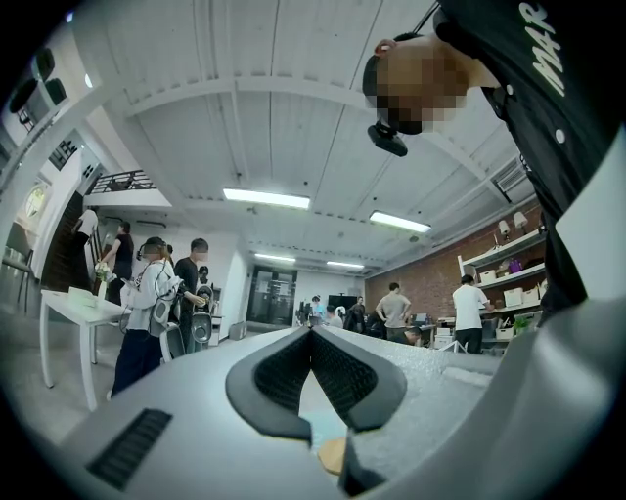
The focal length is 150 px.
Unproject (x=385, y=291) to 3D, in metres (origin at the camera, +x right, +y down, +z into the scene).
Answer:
(2.591, 1.410, 4.819)

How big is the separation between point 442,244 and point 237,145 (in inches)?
179.85

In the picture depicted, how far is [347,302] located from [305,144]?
213.03 inches

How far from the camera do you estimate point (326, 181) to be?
2.103 m

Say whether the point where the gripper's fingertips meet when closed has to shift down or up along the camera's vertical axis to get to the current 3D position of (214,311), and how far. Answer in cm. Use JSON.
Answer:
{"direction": "down", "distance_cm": 128.0}

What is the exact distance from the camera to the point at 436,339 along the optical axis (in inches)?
86.46

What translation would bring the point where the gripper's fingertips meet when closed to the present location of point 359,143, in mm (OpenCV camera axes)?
(548, -1347, 1367)

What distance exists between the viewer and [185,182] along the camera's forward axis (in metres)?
2.094

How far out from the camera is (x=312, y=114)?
1220 millimetres

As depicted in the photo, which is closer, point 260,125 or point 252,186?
point 260,125

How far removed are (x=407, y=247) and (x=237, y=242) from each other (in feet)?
15.919

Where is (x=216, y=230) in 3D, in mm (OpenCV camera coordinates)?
(-2642, -577, 3648)

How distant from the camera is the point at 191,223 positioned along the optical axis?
132.22 inches

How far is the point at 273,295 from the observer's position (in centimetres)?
544.1

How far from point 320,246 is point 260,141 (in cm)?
325.8

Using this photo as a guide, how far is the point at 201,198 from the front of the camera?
2.557 metres

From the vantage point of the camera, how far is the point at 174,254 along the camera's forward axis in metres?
3.103

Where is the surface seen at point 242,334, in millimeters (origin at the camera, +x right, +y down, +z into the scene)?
(-2052, 2422, 3749)

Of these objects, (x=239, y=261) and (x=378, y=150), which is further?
(x=239, y=261)

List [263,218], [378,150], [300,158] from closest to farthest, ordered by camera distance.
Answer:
[378,150] < [300,158] < [263,218]

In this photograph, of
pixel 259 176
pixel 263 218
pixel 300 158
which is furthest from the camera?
pixel 263 218

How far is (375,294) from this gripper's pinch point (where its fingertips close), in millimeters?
6013

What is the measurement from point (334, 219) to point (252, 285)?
4.150 m

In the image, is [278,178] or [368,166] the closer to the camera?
[368,166]

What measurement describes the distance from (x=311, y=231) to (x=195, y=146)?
9.424ft

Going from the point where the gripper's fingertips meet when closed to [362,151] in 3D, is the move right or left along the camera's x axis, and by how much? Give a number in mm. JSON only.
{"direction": "right", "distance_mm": 610}

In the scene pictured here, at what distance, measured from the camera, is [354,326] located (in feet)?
10.392
